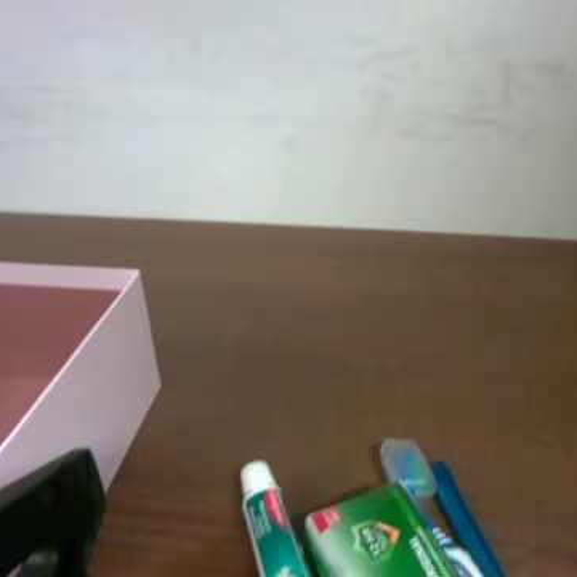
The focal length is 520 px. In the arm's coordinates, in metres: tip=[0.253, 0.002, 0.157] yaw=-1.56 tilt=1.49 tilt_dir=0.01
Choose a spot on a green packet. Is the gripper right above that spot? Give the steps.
Green packet: at (367, 534)
Spot straight below the gripper: below the image
Error right in the image ~ 0.013 m
Error up in the image ~ 0.089 m
Image right, in the arm's axes = (cos(yaw), sin(yaw)) = (cos(-1.56), sin(-1.56)) = (0.011, -1.000)
Image up, in the arm's axes = (-sin(yaw), cos(yaw)) = (1.000, 0.011)
Move = error right * image right + error up * image up = 0.013 * (0.011, -1.000) + 0.089 * (1.000, 0.011) = (0.089, -0.012) m
New position = tip + move = (0.253, 0.002) + (0.089, -0.012) = (0.342, -0.010) m
Distance to move = sqrt(0.089**2 + (-0.012)**2) = 0.090 m
Lined up (within 0.02 m)? 0.090 >= 0.02, so no
